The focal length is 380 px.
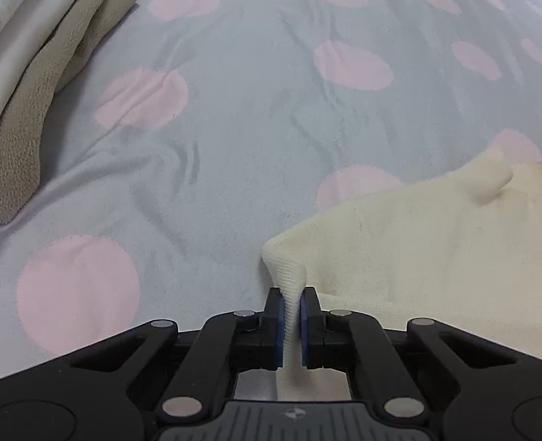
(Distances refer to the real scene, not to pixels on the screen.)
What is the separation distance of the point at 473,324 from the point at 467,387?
146 mm

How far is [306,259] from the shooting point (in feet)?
0.617

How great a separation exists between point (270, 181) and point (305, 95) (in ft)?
0.293

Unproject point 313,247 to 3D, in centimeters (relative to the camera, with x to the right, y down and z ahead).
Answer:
(2.2, 1.4, 19.2)

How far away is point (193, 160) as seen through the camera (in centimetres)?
23.3

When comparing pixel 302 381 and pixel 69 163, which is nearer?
pixel 302 381

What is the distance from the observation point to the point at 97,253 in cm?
19.3

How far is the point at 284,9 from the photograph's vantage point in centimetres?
34.3

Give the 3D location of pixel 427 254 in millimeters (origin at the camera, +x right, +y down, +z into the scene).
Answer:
(93, 21, 212)

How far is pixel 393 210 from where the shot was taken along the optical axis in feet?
0.723

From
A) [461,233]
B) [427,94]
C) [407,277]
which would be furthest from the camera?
[427,94]

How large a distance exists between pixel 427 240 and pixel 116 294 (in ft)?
0.592

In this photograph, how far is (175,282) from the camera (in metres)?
0.192

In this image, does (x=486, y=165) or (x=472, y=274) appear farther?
(x=486, y=165)

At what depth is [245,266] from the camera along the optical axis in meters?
0.202

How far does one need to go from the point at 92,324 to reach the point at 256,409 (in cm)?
14.5

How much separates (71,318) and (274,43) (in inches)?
10.61

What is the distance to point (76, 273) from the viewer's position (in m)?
0.185

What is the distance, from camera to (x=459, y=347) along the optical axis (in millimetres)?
84

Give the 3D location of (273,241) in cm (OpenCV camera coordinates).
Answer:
(0.1, 1.1, 19.5)

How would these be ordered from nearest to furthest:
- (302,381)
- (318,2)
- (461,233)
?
1. (302,381)
2. (461,233)
3. (318,2)

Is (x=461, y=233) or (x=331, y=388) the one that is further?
(x=461, y=233)

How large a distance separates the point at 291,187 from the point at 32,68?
0.185 m
